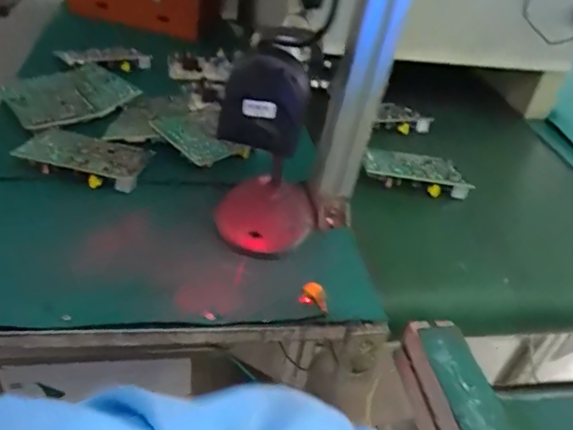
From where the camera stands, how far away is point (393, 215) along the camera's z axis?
685 mm

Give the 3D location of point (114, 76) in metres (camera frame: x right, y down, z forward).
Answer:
(-0.272, -0.219, 0.802)

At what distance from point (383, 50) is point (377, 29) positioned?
0.022 meters

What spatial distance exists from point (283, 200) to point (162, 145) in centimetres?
17.0

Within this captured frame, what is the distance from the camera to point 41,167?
0.569 meters

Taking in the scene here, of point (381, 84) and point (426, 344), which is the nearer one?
point (426, 344)

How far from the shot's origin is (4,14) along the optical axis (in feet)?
6.560

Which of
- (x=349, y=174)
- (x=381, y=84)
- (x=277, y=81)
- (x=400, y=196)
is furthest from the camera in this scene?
(x=400, y=196)

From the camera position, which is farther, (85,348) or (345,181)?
(345,181)

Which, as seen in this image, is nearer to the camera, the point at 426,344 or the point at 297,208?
the point at 426,344

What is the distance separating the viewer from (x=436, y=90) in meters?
0.878

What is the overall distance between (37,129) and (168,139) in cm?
16.6

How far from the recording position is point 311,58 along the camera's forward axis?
519 mm

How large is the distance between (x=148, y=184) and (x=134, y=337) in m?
0.207

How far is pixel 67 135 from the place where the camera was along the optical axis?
2.139ft

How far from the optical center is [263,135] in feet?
1.483

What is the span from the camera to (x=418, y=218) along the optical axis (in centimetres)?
67.6

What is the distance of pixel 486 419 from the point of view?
395mm

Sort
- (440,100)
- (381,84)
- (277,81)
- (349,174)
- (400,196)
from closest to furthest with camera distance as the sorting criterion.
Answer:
(277,81) → (381,84) → (349,174) → (400,196) → (440,100)

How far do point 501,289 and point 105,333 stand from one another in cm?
40.6

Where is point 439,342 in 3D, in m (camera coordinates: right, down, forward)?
(0.132, 0.110, 0.449)

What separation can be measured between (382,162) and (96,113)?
399 mm

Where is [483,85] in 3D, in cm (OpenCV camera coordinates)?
(33.5, -22.0, 88.9)
